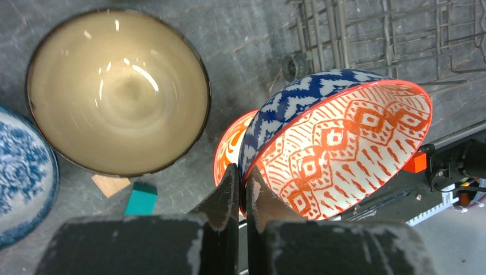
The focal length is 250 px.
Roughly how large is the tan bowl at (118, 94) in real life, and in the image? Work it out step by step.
True span ≈ 12.5 cm
Edge pixels: (90, 169), (145, 15)
Span in the image = sqrt((145 - 90)^2 + (169 - 15)^2) = 164 px
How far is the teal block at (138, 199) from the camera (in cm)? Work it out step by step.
True span ≈ 2.5 cm
Edge pixels: (130, 197), (154, 205)
Span in the image = sqrt((154 - 130)^2 + (205 - 197)^2) = 25 px
Depth = focal length * true span / span in the image = 250 * 2.5 / 25 = 25.0 cm
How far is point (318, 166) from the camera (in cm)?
18.7
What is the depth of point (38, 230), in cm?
23.7
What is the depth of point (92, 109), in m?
0.22
